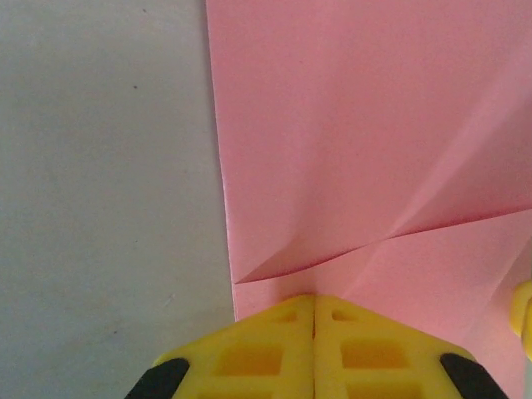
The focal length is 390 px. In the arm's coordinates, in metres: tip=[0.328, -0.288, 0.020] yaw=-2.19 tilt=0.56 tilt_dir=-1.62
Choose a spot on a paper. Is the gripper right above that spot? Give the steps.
Paper: at (377, 55)
Going straight down, the gripper lands at: (312, 313)
Gap right in the picture ≈ 0.017 m
Gap up in the picture ≈ 0.061 m
Picture right, in the arm's axes = (cos(yaw), sin(yaw)) = (cos(-2.19), sin(-2.19)) = (-0.580, -0.814)
Picture up, in the arm's axes = (-sin(yaw), cos(yaw)) = (0.814, -0.580)
Move = gap right × picture right + gap up × picture up = 0.017 × (-0.580, -0.814) + 0.061 × (0.814, -0.580) = (0.040, -0.049) m
Target = tip + move = (0.328, -0.288) + (0.040, -0.049) = (0.368, -0.337) m
Distance to move = √(0.040² + (-0.049)²) = 0.063 m
Lined up (within 0.02 m)? 0.063 ≥ 0.02, so no
